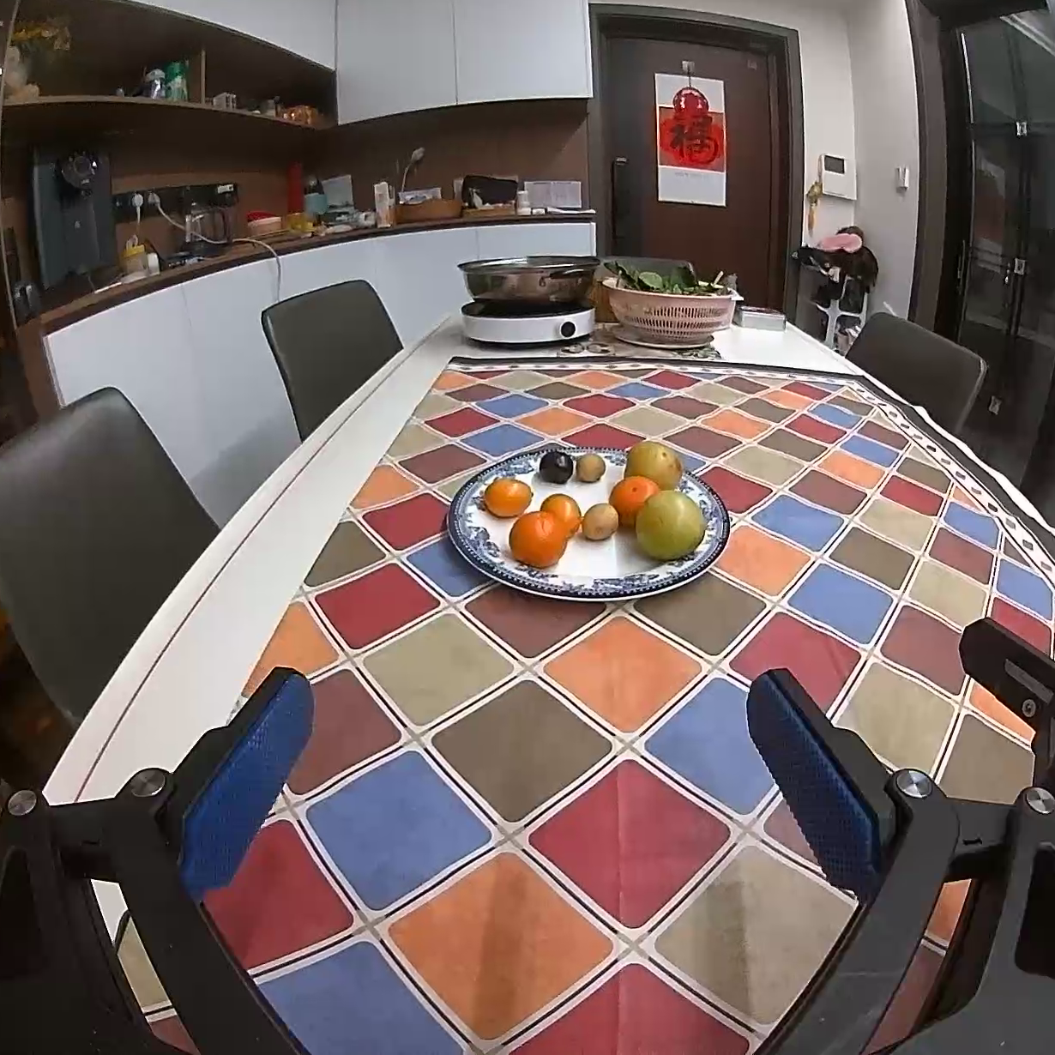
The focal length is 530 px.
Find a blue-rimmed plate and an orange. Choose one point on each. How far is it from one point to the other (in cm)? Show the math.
Blue-rimmed plate: pixel (614, 569), depth ~ 36.2 cm
Orange: pixel (538, 538), depth ~ 35.2 cm
Offset across the image ~ 5.7 cm
Depth offset = 36.2 - 35.2 = 1.0 cm
Distance = sqrt(offset across the image**2 + depth offset**2) = sqrt(5.7**2 + 1.0**2) = 5.8 cm
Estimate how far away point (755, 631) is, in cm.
30.5
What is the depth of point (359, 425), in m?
0.619
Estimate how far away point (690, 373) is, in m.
0.755
